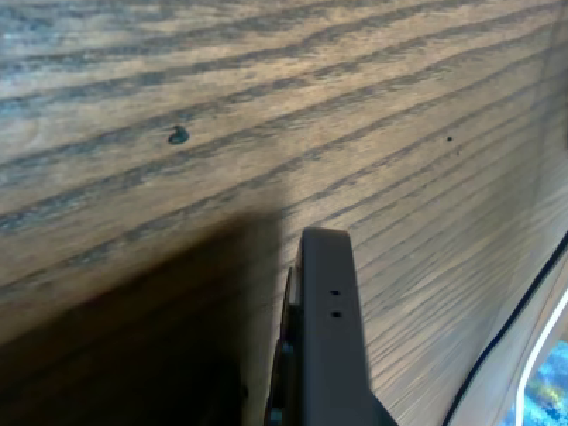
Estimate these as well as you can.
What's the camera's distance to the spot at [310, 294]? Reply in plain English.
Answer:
I'd estimate 72 mm.
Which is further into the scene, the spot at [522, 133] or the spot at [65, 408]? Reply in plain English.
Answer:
Looks like the spot at [522, 133].
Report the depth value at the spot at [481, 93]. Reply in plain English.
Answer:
Close to 135 mm.
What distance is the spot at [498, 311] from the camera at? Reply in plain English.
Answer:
Roughly 288 mm.
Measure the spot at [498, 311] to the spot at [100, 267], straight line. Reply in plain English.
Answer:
The distance is about 281 mm.
